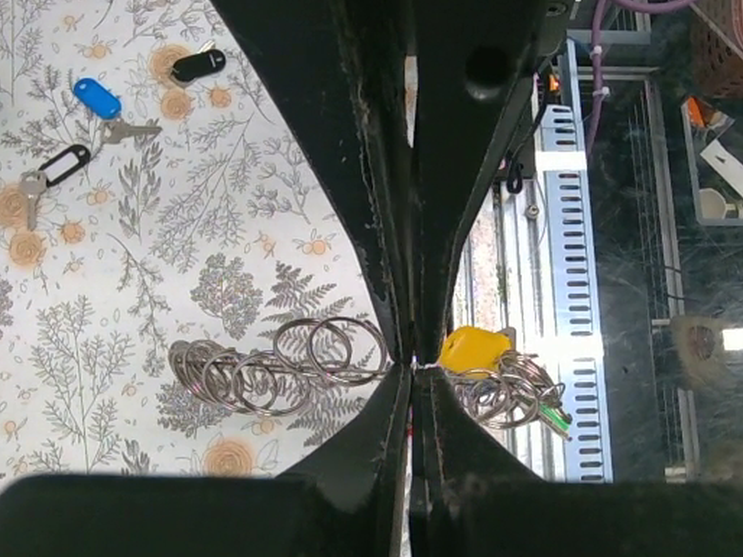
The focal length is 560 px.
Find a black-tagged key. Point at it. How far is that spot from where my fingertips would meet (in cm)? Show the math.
Where the fingertips would meet: pixel (408, 376), depth: about 14.9 cm
Black-tagged key: pixel (208, 62), depth: about 50.1 cm
Forward = object depth - fingertip depth = 50.1 - 14.9 = 35.2 cm
Right of the fingertips: about -18.9 cm
Down from the fingertips: about -23.6 cm
Straight-line distance = sqrt(forward^2 + right^2 + down^2) = sqrt(35.2^2 + (-18.9)^2 + (-23.6)^2) = 46.4 cm
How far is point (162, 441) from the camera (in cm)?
44.7
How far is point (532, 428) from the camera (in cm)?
46.6
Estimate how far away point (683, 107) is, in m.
0.532
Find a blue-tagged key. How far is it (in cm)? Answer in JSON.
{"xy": [90, 91], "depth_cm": 48.9}
